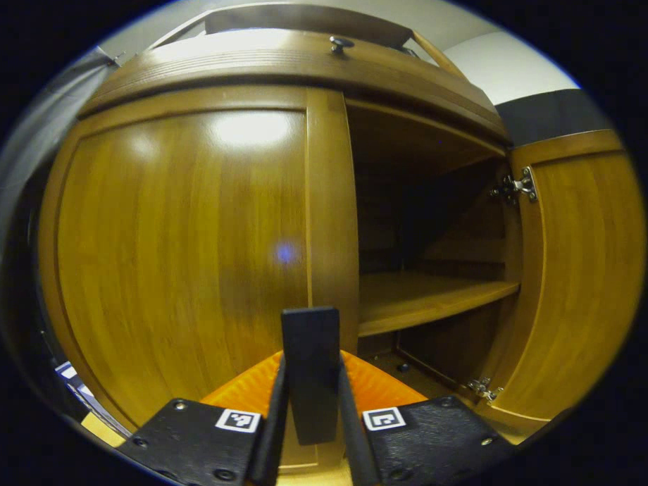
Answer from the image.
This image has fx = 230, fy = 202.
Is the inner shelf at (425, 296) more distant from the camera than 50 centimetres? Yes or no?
no
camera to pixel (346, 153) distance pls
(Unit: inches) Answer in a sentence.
Pixel (346, 153) lies at roughly 5.8 inches from the camera.
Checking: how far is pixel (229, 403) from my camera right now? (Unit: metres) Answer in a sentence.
Along the camera's viewing axis, pixel (229, 403) is 0.067 metres out.
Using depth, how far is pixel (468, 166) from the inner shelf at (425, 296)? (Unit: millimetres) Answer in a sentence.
A string stretched from pixel (468, 166) to the inner shelf at (425, 296) would measure 251 millimetres.
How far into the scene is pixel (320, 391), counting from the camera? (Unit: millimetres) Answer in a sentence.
Looking through the camera, pixel (320, 391) is about 104 millimetres away.
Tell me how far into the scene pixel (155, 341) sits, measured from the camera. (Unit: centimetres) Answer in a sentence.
The depth of pixel (155, 341) is 10.6 centimetres.
